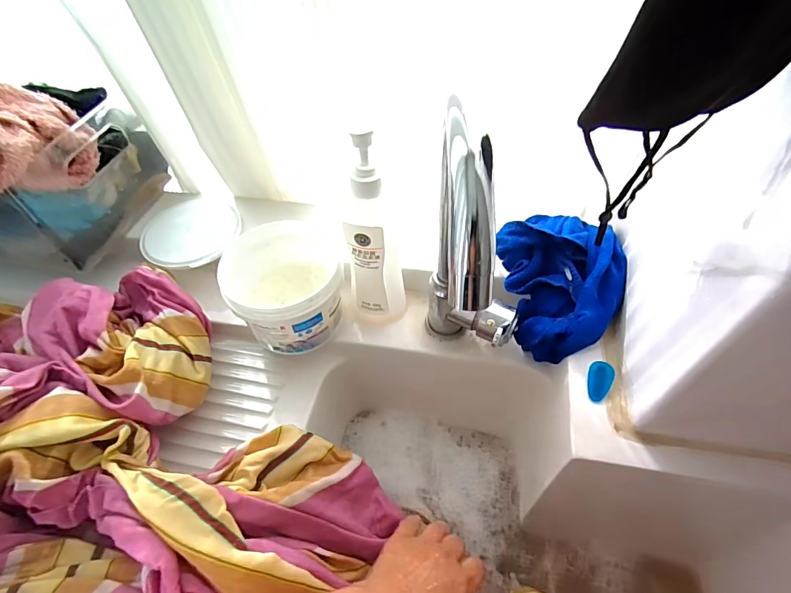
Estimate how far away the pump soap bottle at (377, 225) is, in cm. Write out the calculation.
Opposite edges: (354, 131), (385, 321)
True span: about 19.0 cm
Span in pixels = sqrt((385 - 354)^2 + (321 - 131)^2) = 193 px
Focal length: about 430 px
Distance = focal length * true span / span in pixels = 430 * 19.0 / 193 = 42.3 cm
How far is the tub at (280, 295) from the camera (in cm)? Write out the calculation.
Opposite edges: (284, 220), (284, 355)
True span: about 15.0 cm
Span in pixels = 355 - 220 = 135 px
Distance = focal length * true span / span in pixels = 430 * 15.0 / 135 = 47.8 cm
